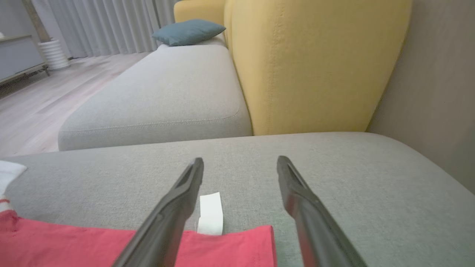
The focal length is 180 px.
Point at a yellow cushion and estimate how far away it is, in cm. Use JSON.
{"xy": [317, 46], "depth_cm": 35.0}
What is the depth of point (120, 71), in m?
2.233
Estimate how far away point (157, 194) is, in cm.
23.9
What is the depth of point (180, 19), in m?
2.291
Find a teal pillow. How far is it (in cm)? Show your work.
Pixel: (187, 32)
Opposite edges: (156, 39), (223, 26)
Size in pixels = √((223 - 156)² + (39 - 26)²) = 68 px
True size ≈ 53.6 cm
Distance = focal length · true size / size in pixels = 180 · 53.6 / 68 = 141.9 cm
